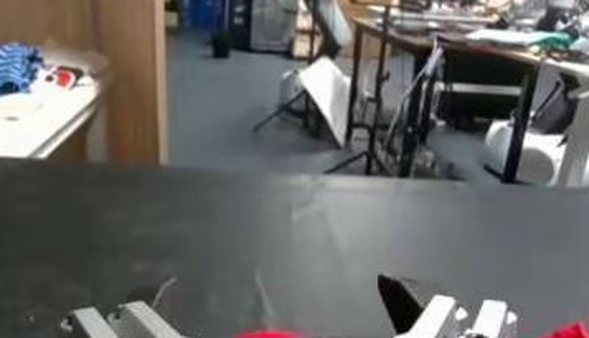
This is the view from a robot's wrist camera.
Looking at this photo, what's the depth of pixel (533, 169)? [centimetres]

Around 280.9 centimetres.

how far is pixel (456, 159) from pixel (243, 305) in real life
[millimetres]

Around 3121 millimetres.

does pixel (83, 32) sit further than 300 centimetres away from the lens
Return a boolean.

False

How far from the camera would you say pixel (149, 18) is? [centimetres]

Around 99.3 centimetres.

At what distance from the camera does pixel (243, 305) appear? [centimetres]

Around 39.5 centimetres.

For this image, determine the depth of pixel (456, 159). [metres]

Around 3.344 metres.

